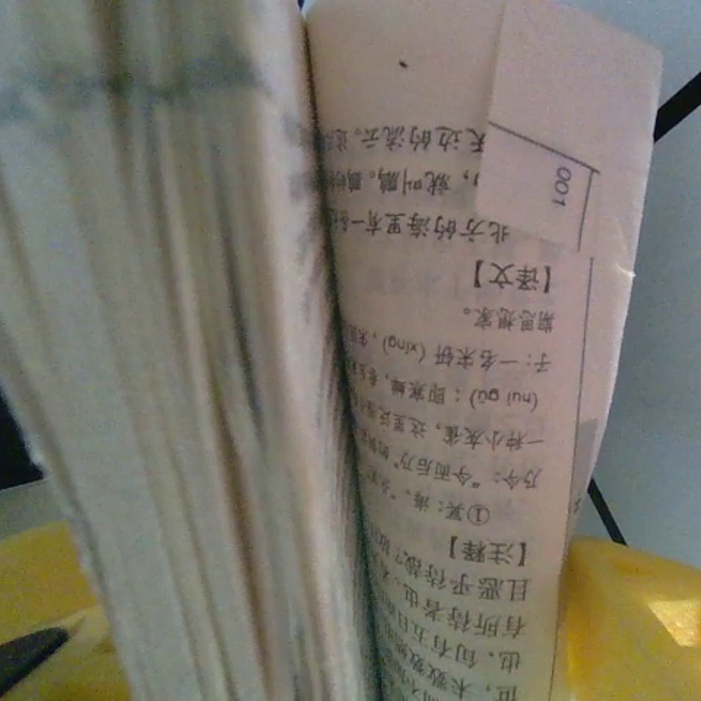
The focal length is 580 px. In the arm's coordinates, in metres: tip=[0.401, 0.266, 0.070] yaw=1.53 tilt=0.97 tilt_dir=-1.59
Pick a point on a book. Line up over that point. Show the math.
Book: at (414, 395)
Going straight down, the gripper lands at: (641, 451)
Gap right in the image ≈ 0.004 m
Gap up in the image ≈ 0.036 m
Image right, in the arm's axes = (cos(yaw), sin(yaw)) = (cos(1.53), sin(1.53)) = (0.041, 0.999)
Image up, in the arm's axes = (-sin(yaw), cos(yaw)) = (-0.999, 0.041)
Move = gap right · image right + gap up · image up = 0.004 · (0.041, 0.999) + 0.036 · (-0.999, 0.041) = (-0.036, 0.005) m
New position = tip + move = (0.401, 0.266) + (-0.036, 0.005) = (0.365, 0.271) m
Distance to move = √((-0.036)² + 0.005²) = 0.036 m
Lined up already (within 0.02 m)? 0.036 ≥ 0.02, so no
